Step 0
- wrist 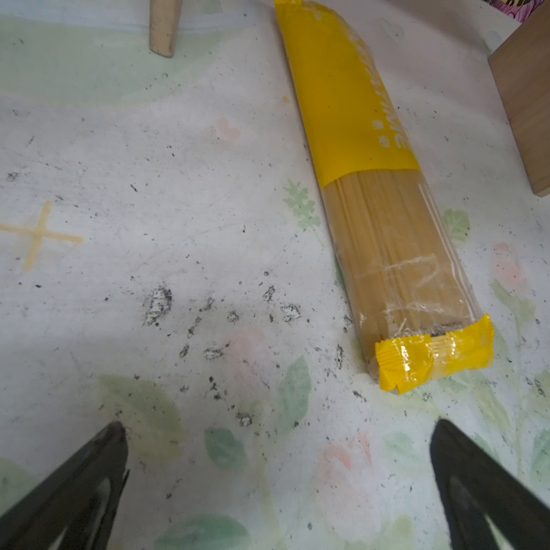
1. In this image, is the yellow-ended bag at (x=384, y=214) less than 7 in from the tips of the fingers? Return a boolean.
true
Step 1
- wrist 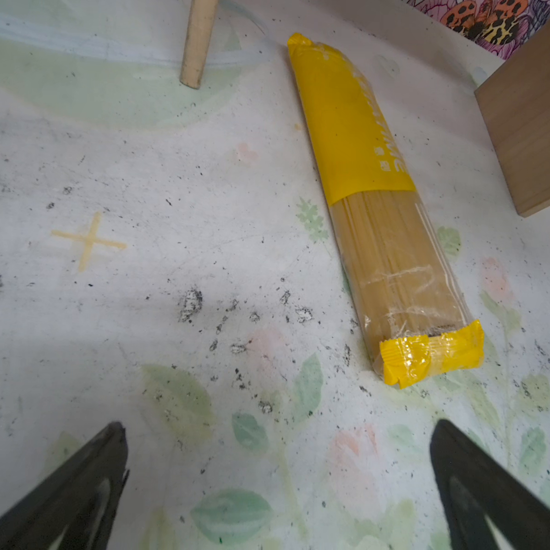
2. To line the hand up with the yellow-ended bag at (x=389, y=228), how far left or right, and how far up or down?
right: 3.1 in, then up: 0.5 in
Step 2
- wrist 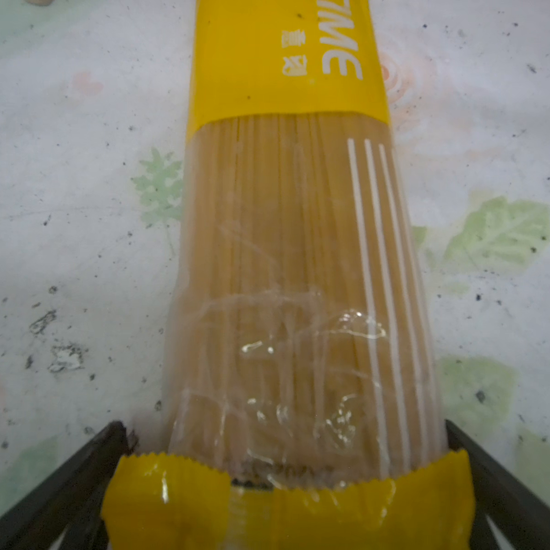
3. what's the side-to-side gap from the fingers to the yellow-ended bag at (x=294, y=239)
right: 0.2 in
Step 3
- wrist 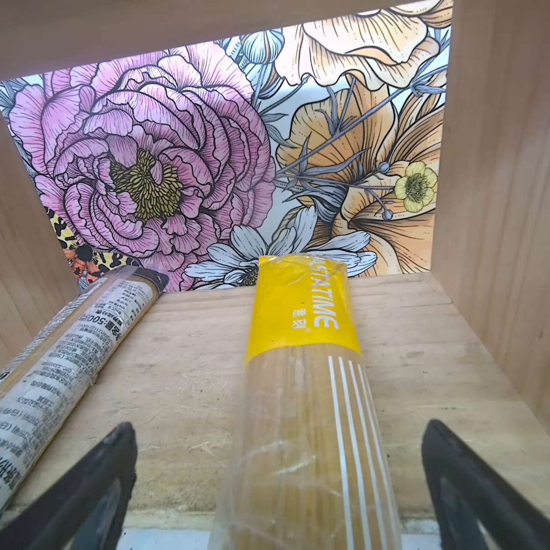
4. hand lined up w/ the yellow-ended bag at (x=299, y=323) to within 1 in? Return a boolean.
false
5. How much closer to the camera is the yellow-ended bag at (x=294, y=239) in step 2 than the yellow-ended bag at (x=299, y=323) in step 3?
4.4 in
